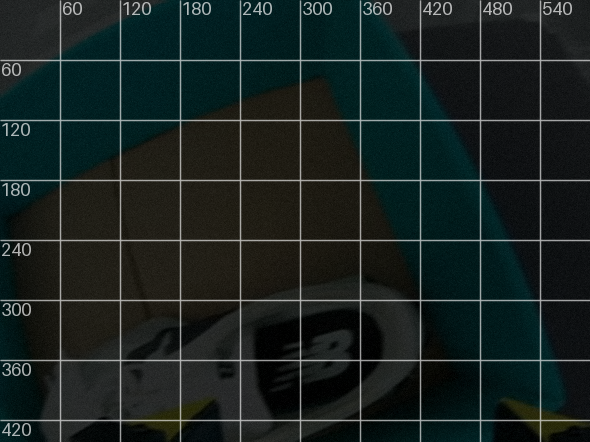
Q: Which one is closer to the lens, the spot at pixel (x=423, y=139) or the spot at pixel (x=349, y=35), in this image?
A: the spot at pixel (x=423, y=139)
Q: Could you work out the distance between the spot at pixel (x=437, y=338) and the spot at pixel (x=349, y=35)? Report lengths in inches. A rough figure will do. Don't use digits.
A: nine inches
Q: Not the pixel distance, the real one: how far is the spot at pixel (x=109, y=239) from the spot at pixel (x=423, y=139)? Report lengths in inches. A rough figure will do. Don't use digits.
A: ten inches
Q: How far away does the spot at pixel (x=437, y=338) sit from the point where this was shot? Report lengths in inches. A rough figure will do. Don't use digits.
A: ten inches
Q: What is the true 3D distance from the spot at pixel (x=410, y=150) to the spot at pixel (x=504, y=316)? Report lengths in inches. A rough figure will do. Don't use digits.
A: four inches
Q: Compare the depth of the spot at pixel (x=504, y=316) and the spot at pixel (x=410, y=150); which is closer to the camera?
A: the spot at pixel (x=504, y=316)
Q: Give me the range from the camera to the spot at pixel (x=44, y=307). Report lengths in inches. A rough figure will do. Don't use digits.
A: twelve inches
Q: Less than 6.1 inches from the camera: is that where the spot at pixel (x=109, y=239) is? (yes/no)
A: no
